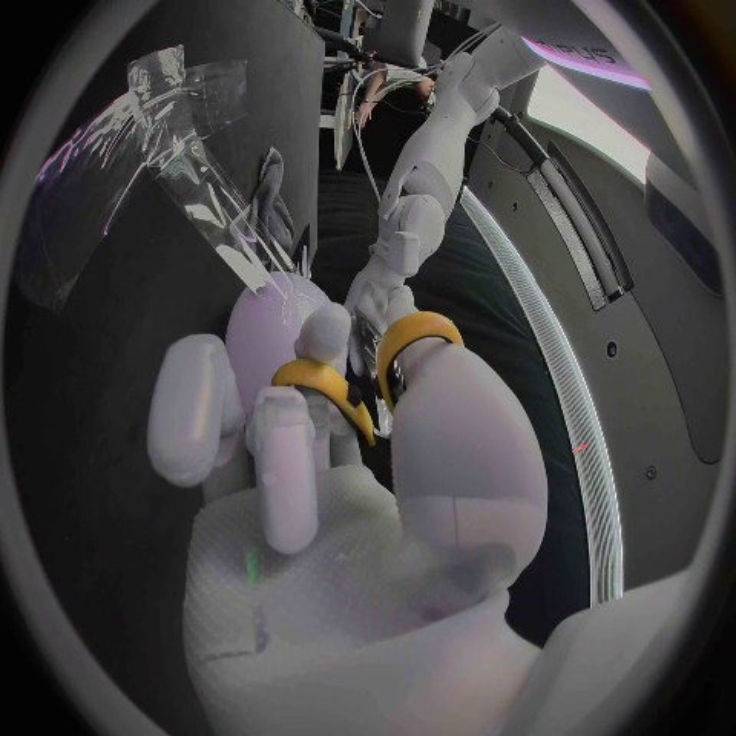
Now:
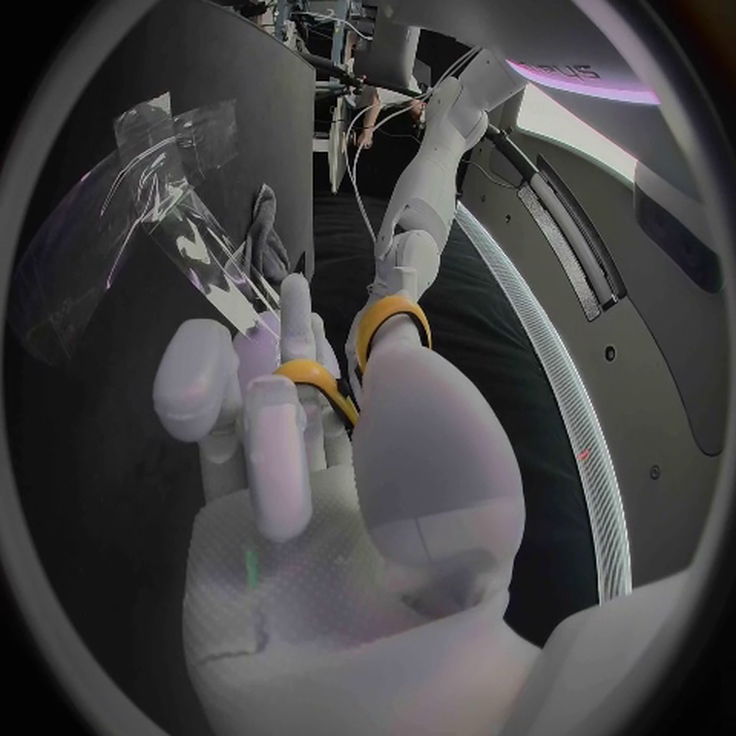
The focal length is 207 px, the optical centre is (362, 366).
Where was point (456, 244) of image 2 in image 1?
[461, 229]
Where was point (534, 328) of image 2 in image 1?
[537, 318]
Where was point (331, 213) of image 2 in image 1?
[336, 192]
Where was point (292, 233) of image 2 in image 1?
[297, 203]
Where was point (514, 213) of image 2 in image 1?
[522, 201]
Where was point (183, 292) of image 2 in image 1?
[188, 242]
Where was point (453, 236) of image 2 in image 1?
[458, 220]
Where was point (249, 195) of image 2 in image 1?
[256, 158]
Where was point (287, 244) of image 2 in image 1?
[292, 213]
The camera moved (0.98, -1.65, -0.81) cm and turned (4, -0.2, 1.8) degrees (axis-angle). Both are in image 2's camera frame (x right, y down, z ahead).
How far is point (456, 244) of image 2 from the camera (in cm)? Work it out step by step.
Match in image 1: (461, 229)
Lens distortion: too large to triangulate
Depth ≈ 195.4 cm
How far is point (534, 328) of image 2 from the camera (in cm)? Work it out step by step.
Match in image 1: (537, 318)
Lens distortion: too large to triangulate
Depth ≈ 127.7 cm
